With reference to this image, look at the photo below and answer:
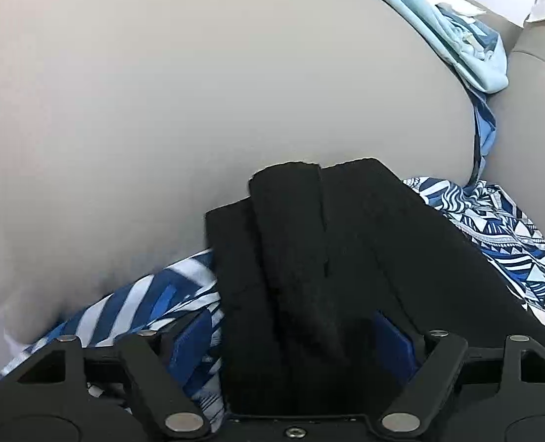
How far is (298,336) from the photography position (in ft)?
0.47

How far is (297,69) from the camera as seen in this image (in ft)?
0.71

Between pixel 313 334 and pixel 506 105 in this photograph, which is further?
pixel 506 105

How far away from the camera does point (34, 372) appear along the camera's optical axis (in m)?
0.07

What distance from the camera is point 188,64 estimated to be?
0.17 m

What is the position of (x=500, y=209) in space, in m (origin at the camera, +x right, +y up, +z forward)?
(0.315, 0.017, 0.441)

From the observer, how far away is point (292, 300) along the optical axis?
0.483 feet

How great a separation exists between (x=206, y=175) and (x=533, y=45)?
0.60 metres

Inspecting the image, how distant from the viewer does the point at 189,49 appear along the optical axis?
0.557ft

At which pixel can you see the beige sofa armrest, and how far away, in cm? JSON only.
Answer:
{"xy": [149, 88], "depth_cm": 15.4}

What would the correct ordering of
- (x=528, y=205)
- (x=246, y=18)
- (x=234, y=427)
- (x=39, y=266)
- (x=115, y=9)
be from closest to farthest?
(x=234, y=427) → (x=39, y=266) → (x=115, y=9) → (x=246, y=18) → (x=528, y=205)

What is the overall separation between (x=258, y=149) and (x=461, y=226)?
0.784ft

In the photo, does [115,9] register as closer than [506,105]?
Yes

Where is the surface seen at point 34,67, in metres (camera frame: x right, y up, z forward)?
(-0.102, 0.065, 0.122)

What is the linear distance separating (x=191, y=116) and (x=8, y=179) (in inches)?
3.51

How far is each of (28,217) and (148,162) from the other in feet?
0.19

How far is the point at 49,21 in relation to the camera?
0.413 feet

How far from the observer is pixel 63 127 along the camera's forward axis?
129 millimetres
